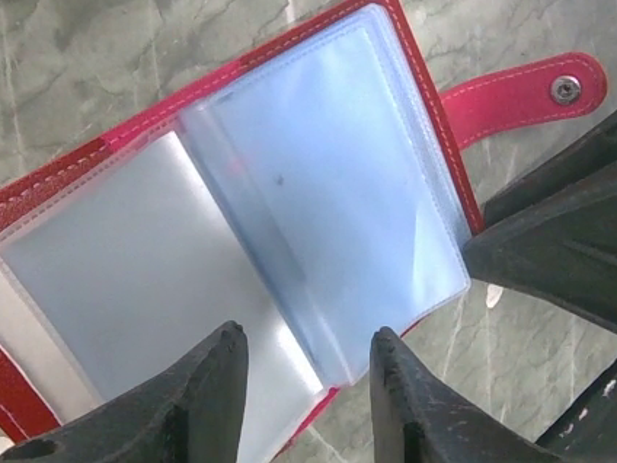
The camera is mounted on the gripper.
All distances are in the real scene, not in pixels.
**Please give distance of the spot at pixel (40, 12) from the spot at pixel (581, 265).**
about 16.0 cm

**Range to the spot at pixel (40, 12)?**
about 15.3 cm

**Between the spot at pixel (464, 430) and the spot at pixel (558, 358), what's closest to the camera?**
the spot at pixel (464, 430)

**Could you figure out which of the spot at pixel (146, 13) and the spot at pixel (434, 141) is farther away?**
the spot at pixel (434, 141)

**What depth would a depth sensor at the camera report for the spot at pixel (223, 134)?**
about 17.0 cm

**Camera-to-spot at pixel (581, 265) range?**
about 18.3 cm

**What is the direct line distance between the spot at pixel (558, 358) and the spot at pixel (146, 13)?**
about 20.8 cm

